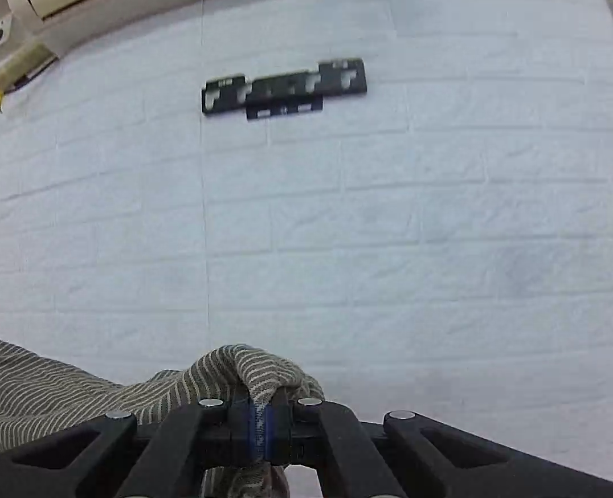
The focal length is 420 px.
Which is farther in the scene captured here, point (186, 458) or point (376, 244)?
point (376, 244)

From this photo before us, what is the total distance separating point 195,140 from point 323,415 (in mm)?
572

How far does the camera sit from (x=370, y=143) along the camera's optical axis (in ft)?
1.820

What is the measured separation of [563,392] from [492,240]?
9.02 inches

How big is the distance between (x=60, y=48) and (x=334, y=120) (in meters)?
0.550

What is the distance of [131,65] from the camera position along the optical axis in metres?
0.639

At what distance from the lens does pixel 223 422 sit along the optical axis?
0.095 m

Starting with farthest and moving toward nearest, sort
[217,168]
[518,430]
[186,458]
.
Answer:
1. [217,168]
2. [518,430]
3. [186,458]

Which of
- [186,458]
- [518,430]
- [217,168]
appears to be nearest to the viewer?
[186,458]

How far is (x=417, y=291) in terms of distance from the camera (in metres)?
0.531

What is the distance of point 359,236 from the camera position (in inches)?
21.65

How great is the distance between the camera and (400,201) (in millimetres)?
543

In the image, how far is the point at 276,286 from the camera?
1.858ft

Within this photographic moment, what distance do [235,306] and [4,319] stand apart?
0.486 m

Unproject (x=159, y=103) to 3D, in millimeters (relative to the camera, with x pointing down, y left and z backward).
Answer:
(-231, 224, -621)

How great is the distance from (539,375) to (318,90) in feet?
1.590

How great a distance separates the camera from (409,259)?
0.536m

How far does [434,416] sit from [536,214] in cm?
29.3

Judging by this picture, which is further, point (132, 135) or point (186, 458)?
point (132, 135)

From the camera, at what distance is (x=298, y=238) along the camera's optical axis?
565 mm

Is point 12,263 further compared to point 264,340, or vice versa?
point 12,263

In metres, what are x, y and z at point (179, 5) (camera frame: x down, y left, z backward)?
(-0.420, 0.204, -0.627)

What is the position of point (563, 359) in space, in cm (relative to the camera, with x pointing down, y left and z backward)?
(13.8, -34.6, -48.6)
